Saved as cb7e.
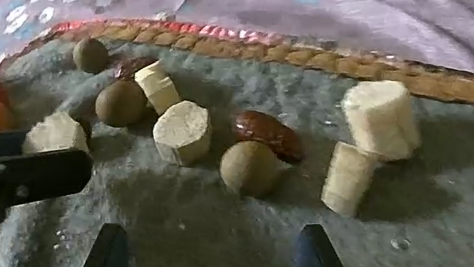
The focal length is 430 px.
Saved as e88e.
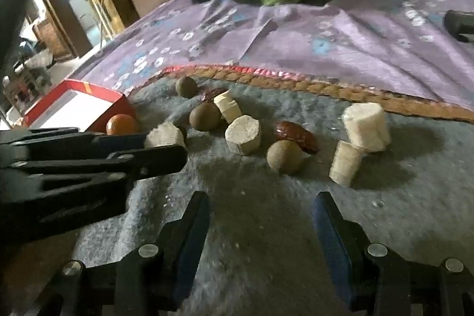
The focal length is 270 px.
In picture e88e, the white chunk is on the right.
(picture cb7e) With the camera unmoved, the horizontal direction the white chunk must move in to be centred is left.
